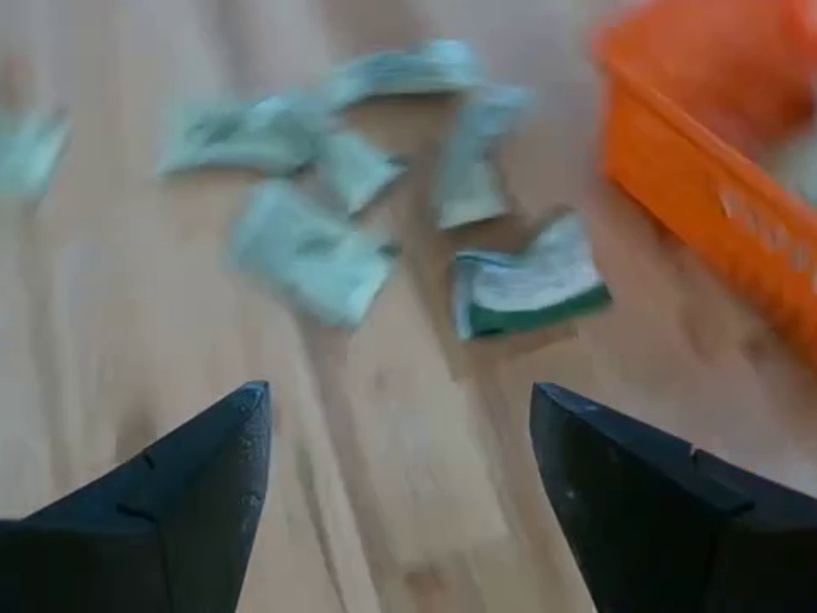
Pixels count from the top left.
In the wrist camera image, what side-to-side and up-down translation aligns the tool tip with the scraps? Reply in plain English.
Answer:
The lateral and vertical move bringing the gripper in line with the scraps is 0.026 m left and 0.006 m up.
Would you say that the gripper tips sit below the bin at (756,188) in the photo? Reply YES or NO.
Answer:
YES.
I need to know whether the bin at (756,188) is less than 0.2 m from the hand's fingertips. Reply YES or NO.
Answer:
YES
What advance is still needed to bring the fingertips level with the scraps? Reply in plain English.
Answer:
Counting only the direction the gripper points, the scraps are ahead of the jaw tips by 0.098 m.
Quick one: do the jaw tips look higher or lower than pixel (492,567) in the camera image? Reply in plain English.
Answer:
In the camera image, the jaw tips appear higher than pixel (492,567).
